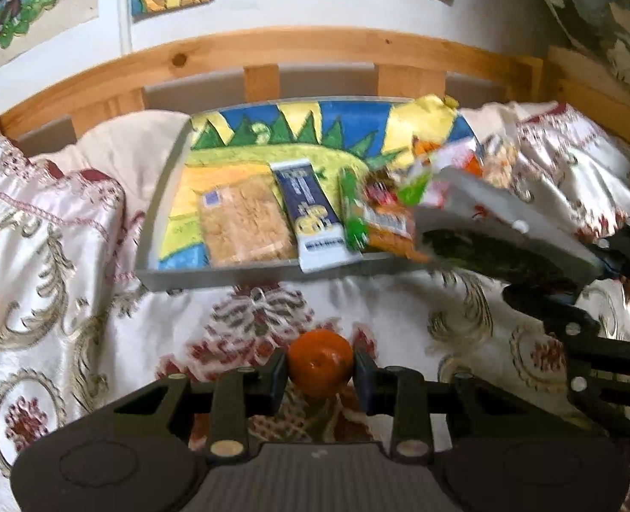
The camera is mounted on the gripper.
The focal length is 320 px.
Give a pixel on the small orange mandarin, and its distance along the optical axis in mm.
(x=320, y=361), 135 mm
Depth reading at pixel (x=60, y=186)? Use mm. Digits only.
260
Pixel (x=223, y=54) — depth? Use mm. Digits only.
341
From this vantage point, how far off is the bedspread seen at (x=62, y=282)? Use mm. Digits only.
204
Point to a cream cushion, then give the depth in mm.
(x=126, y=153), 328 mm
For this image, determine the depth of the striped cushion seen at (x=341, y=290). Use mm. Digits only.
no striped cushion in view
